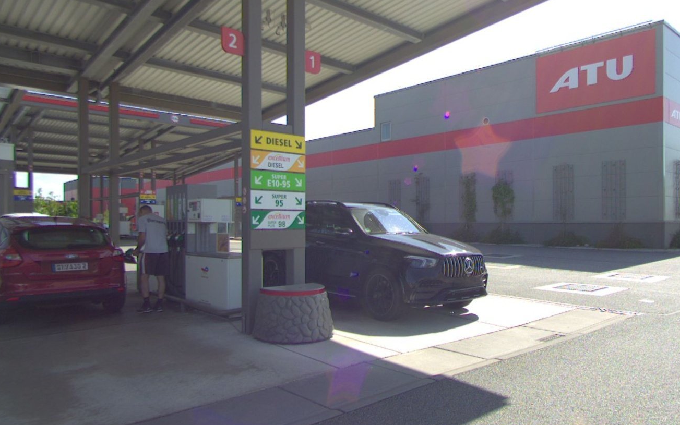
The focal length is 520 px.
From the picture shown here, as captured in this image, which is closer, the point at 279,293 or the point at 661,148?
the point at 279,293

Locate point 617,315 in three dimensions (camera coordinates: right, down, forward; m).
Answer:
(4.41, 1.57, 7.89)

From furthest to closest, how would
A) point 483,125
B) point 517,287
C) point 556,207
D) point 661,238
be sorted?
point 483,125
point 556,207
point 661,238
point 517,287

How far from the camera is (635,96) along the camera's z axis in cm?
2144

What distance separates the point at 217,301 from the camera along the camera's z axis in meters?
7.83

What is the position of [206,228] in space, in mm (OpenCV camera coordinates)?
(-2223, 258, 8883)

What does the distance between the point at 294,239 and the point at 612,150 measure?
1990 centimetres

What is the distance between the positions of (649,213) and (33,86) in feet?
72.7

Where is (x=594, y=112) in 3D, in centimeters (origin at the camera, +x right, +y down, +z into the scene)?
(1157, -439, 2283)

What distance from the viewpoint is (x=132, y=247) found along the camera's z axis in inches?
335

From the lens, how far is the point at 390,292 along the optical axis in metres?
7.61

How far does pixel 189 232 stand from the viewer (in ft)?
28.7

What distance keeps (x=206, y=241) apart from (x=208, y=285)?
1041 mm

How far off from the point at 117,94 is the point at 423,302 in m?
11.4

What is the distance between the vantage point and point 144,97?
15.4 m

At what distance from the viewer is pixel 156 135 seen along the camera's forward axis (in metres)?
30.6

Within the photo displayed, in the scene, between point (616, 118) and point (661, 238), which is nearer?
point (661, 238)

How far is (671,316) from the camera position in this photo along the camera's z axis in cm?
758

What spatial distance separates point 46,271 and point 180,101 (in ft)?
31.0

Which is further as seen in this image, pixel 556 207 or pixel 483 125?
pixel 483 125

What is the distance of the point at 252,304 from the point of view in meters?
6.72

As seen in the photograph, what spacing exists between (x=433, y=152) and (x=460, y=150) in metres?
1.86

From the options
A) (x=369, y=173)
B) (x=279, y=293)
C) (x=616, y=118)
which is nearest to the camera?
(x=279, y=293)
